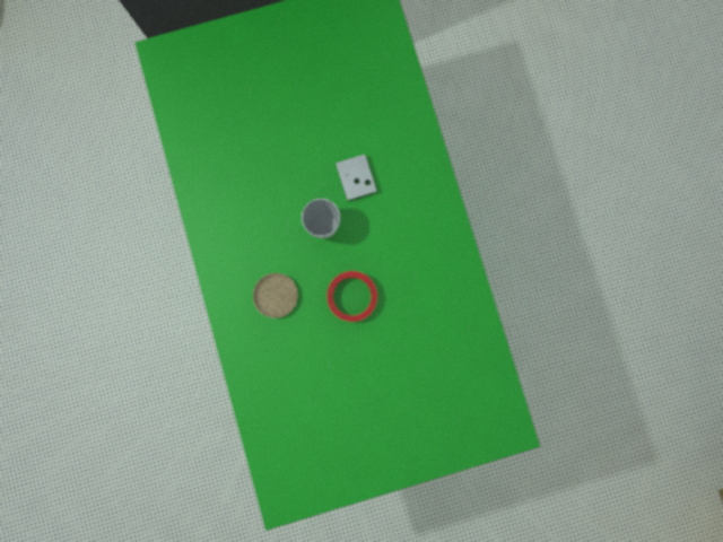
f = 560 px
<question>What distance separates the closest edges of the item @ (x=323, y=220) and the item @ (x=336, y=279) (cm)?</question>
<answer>7</answer>
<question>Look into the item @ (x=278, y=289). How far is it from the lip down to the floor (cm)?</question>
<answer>1</answer>
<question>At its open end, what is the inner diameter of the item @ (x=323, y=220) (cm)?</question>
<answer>7</answer>
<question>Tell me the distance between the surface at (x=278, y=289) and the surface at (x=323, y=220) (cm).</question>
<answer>17</answer>
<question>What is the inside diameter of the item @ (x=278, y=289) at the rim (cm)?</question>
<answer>9</answer>
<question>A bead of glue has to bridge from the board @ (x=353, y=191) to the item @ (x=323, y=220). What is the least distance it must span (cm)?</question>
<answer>4</answer>
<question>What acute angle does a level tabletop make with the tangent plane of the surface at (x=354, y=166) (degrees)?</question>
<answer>0</answer>
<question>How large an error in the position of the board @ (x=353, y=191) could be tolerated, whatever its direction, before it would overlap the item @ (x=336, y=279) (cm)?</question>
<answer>14</answer>
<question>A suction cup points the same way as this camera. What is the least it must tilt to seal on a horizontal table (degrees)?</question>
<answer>5</answer>
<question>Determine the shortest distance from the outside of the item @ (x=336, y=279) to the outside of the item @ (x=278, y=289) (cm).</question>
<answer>6</answer>
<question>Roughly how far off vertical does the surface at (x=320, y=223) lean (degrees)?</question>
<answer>90</answer>
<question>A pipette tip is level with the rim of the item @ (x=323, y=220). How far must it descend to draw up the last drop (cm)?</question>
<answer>8</answer>
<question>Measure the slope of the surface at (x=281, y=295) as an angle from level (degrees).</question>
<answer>0</answer>
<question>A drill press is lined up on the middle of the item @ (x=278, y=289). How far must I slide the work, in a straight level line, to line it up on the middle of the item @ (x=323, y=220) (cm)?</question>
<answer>17</answer>
